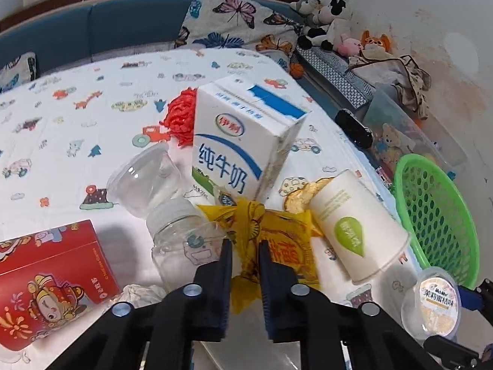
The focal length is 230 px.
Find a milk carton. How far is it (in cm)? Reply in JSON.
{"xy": [239, 143], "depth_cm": 14.2}
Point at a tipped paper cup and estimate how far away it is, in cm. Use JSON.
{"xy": [351, 229], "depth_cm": 16.1}
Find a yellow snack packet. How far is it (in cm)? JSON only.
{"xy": [288, 252], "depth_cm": 13.9}
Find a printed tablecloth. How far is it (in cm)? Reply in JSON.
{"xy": [55, 127], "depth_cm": 22.6}
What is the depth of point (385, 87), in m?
0.732
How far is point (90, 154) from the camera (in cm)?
21.5
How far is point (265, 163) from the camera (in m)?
0.139
